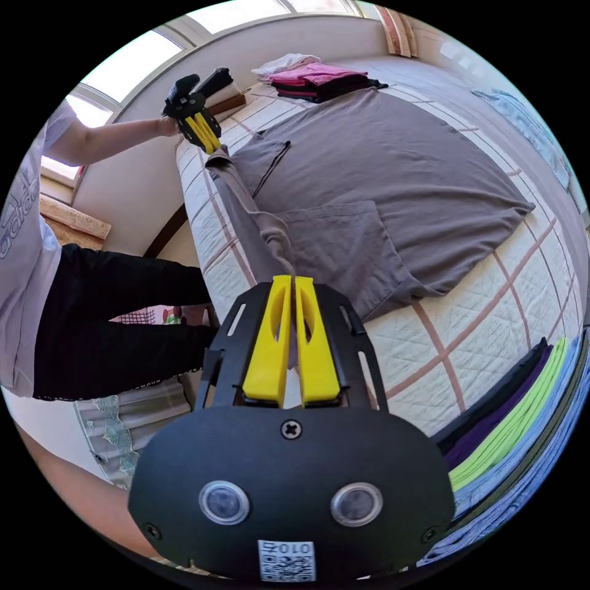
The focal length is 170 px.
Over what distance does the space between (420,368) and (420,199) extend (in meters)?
0.237

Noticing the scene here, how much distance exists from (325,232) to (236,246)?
0.150m

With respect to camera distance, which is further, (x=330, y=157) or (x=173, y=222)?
(x=173, y=222)

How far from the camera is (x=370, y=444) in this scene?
4.0cm

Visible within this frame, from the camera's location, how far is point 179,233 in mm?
1248

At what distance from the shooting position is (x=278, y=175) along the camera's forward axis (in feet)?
0.875

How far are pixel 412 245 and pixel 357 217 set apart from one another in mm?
84

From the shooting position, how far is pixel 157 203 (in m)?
0.965

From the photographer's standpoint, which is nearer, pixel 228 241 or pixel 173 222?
pixel 228 241

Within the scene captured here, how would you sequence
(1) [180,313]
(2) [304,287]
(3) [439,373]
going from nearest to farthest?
(2) [304,287] < (3) [439,373] < (1) [180,313]

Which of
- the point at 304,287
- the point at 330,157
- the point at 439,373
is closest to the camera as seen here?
the point at 304,287

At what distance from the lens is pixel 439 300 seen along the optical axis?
0.563ft

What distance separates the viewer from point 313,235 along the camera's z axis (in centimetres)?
22.8

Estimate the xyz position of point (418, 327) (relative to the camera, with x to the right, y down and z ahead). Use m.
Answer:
(0.149, 0.032, 0.177)

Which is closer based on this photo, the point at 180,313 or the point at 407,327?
the point at 407,327

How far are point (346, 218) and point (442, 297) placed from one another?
16.5cm

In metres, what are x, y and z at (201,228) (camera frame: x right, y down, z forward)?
(-0.209, -0.163, 0.329)

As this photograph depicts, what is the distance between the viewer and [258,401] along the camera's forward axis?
6.1cm

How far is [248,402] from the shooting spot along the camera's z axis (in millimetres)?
61

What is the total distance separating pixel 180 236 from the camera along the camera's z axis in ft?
4.038

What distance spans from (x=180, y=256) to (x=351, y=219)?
56.08 inches

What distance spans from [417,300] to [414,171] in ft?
0.713

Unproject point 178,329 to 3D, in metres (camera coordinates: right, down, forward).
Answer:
(-0.310, 0.073, 0.390)
